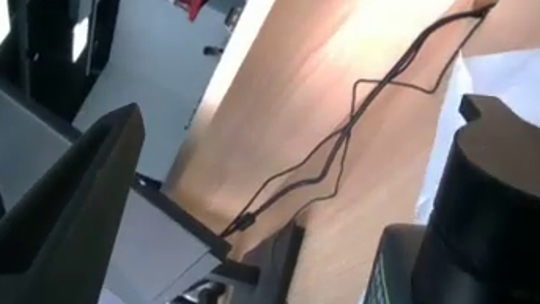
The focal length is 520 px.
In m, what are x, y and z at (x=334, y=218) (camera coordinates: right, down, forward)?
(0.064, 0.065, 0.508)

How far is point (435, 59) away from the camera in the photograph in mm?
427

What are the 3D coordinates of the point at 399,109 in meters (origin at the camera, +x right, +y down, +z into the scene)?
(0.115, -0.038, 0.455)

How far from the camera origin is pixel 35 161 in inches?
20.89

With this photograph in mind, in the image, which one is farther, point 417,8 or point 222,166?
point 222,166

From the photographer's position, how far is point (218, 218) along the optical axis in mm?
873

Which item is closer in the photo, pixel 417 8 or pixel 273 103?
pixel 417 8

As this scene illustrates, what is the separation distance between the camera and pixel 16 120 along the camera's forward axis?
0.463 metres

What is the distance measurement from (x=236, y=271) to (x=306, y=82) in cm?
24.8

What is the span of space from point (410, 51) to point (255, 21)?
5.34 inches

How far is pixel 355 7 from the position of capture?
0.477m

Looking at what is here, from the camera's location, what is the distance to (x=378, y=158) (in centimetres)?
45.6

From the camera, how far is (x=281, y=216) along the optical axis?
682 millimetres

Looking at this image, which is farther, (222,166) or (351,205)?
(222,166)

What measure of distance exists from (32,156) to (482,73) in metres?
0.454

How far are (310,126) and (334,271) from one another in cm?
23.1

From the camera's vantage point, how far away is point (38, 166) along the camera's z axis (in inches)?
21.03

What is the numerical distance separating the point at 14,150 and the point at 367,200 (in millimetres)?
353

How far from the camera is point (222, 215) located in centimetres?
87.5

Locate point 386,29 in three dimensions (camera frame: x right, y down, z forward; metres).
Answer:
(0.112, -0.117, 0.489)

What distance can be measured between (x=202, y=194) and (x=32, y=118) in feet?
1.371
